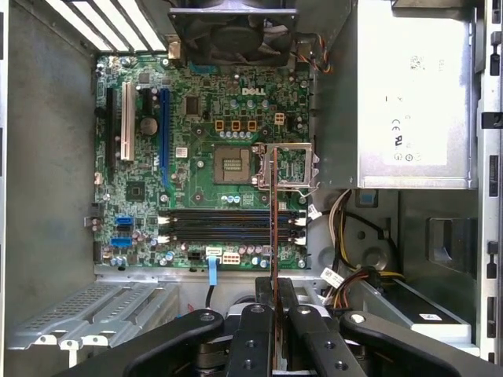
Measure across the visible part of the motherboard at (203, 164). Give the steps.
Real size ≈ 24.4 cm
Opposite edges: (96, 158), (312, 172)
Apparent size = √((312 − 96)² + (172 − 158)²) = 216 px
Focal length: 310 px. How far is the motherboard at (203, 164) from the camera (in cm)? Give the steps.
Distance = focal length × real size ÷ apparent size = 310 × 24.4 ÷ 216 = 35.0 cm
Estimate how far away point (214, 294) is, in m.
0.368
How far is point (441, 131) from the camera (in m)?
0.209
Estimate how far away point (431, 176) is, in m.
0.209
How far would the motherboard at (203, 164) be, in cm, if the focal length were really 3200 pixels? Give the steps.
Distance = focal length × real size ÷ apparent size = 3200 × 24.4 ÷ 216 = 361.5 cm
